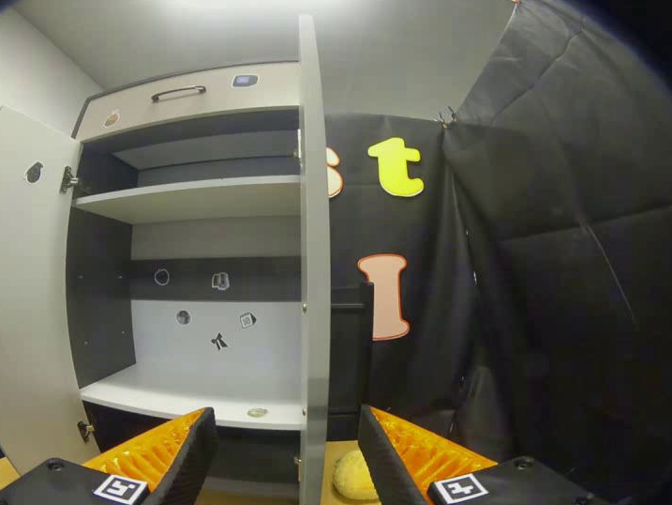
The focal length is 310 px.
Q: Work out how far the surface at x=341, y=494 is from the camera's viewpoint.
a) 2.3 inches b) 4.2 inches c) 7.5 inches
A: b
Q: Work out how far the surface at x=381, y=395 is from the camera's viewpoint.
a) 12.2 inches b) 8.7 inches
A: b
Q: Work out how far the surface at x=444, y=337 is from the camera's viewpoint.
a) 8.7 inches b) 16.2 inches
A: a
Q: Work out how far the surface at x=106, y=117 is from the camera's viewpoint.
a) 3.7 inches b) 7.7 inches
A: a
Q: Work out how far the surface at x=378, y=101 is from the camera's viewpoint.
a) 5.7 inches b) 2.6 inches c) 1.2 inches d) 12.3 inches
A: d
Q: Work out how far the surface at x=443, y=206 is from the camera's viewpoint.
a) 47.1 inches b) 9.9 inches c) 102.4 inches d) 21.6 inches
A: b
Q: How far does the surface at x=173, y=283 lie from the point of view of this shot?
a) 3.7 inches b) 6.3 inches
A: b
